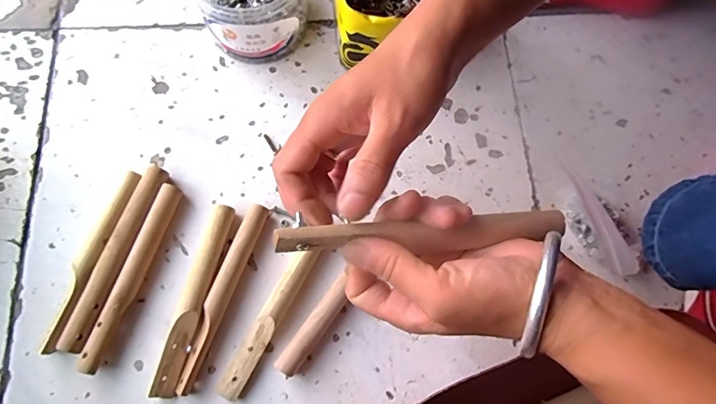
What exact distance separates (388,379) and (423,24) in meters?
0.307

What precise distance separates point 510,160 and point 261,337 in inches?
12.06

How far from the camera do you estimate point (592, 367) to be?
7.90 inches

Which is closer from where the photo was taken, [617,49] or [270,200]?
[270,200]

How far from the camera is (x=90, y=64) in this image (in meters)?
0.492

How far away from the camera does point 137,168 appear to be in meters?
0.454

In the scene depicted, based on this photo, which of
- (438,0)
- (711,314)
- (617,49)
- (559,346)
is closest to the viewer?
(559,346)

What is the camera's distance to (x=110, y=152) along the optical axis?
457mm

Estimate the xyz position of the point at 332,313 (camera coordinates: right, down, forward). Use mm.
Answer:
(-23, 101, 403)

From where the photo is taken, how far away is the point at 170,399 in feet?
1.288

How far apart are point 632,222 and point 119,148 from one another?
53.3cm

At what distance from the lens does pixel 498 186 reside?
1.510ft

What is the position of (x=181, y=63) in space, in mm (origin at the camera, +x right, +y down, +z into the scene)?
(-195, -152, 492)

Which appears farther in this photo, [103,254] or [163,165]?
[163,165]

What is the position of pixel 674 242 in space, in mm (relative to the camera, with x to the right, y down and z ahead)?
(221, 28, 306)

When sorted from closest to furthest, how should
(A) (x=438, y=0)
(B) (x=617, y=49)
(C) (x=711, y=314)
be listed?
1. (A) (x=438, y=0)
2. (C) (x=711, y=314)
3. (B) (x=617, y=49)

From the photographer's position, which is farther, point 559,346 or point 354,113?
point 354,113

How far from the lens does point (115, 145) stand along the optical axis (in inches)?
18.09

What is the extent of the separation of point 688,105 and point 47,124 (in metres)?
0.701

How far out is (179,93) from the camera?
19.01 inches

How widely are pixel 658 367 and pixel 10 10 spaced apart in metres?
0.679

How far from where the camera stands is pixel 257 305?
0.422 meters

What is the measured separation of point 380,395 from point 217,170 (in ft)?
0.885
